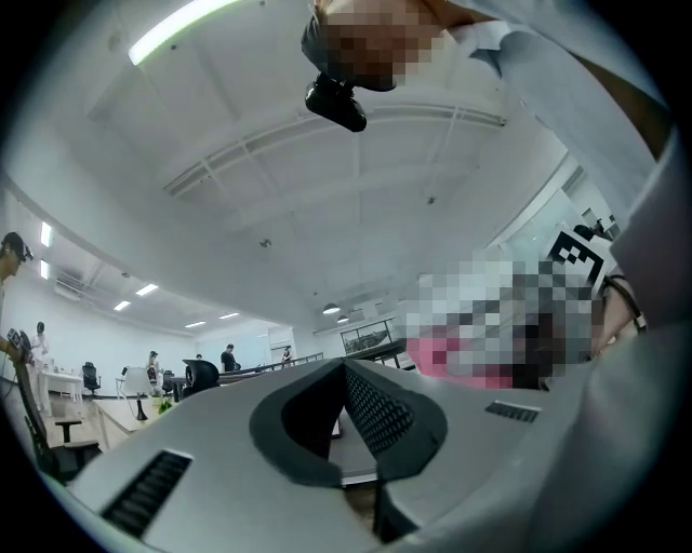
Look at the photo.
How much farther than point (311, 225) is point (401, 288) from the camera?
about 3.73 metres

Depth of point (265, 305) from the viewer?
about 3.73 metres

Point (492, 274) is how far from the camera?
about 3.73 metres

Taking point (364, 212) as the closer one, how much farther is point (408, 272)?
about 3.03 metres

